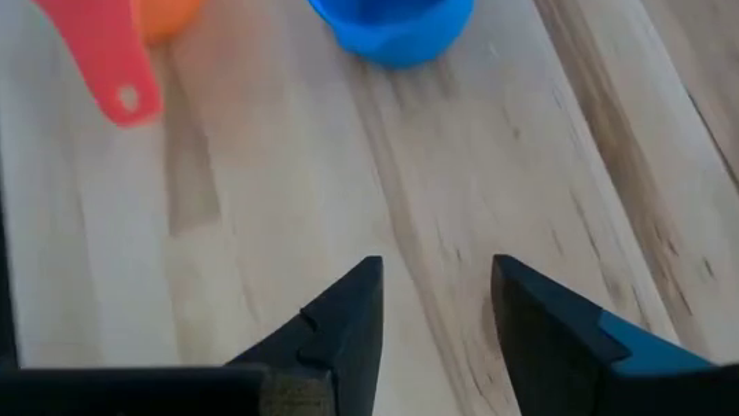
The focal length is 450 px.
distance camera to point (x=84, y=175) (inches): 10.3
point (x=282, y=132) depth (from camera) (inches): 9.1
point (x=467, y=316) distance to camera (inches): 7.6
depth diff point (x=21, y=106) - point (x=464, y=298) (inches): 3.5
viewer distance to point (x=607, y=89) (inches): 7.6
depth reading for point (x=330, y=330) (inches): 2.7
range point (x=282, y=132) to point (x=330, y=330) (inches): 7.0
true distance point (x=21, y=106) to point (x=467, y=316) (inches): 11.5
